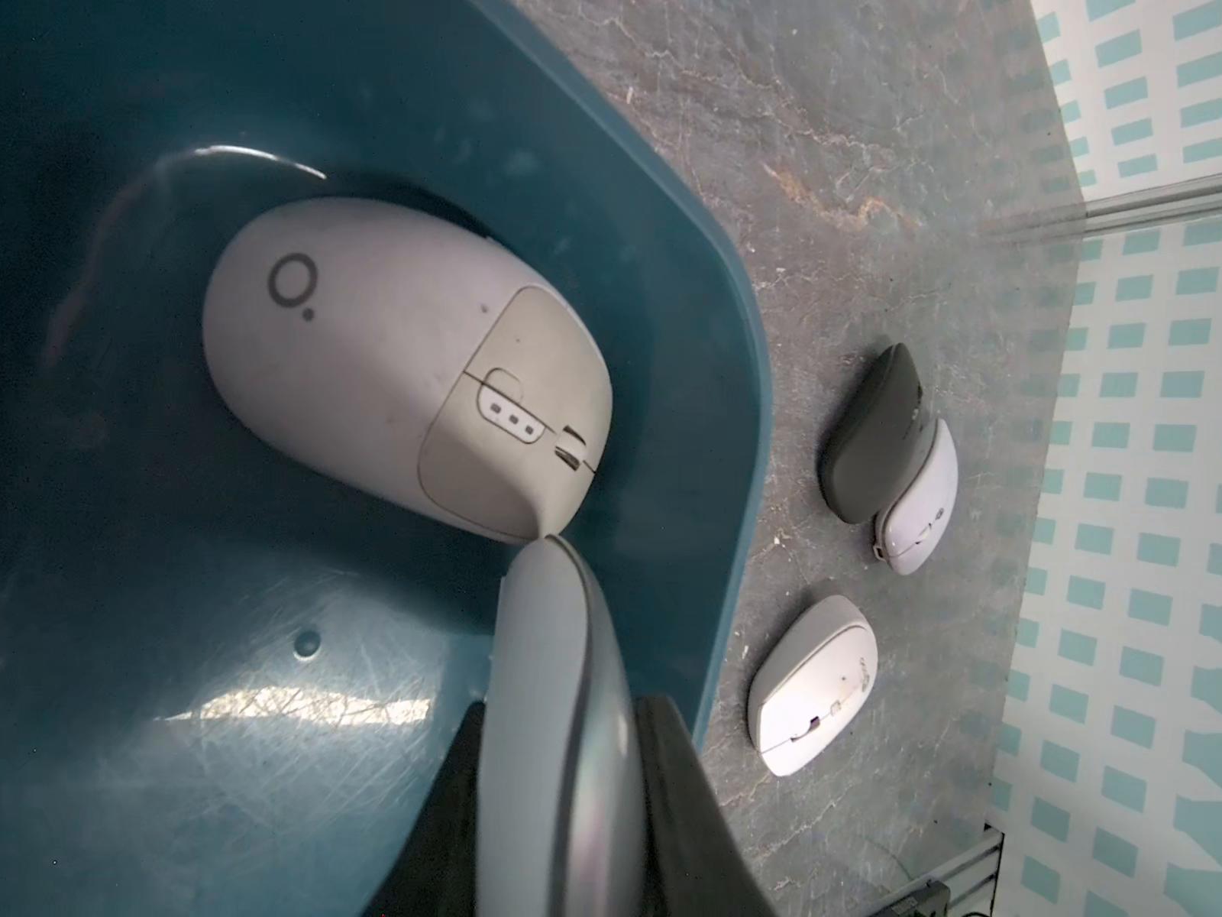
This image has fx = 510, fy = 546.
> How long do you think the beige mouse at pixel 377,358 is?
My estimate is 3.8 in.
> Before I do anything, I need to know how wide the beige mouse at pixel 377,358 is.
2.3 in or so.
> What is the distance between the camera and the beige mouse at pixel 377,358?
Approximately 4.1 in.
